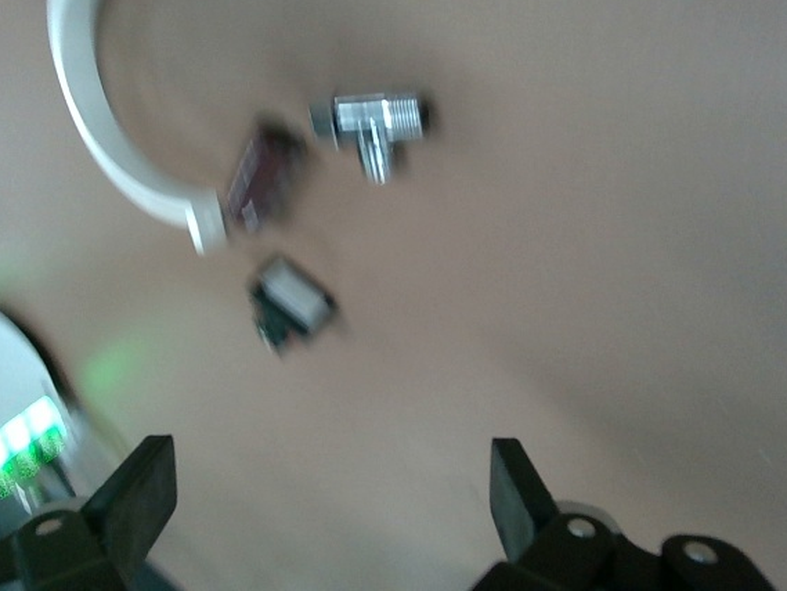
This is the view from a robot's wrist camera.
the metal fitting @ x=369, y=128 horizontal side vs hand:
right
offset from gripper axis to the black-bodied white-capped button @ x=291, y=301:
0.037 metres to the left / 0.025 metres up
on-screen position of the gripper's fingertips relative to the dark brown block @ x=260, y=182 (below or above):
below
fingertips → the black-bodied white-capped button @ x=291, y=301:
0.176 metres
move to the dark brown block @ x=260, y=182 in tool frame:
0.049 metres to the left / 0.096 metres up / 0.146 metres forward
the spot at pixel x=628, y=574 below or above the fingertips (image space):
below
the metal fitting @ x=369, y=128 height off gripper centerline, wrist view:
0.120 metres up
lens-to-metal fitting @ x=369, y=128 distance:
0.263 metres
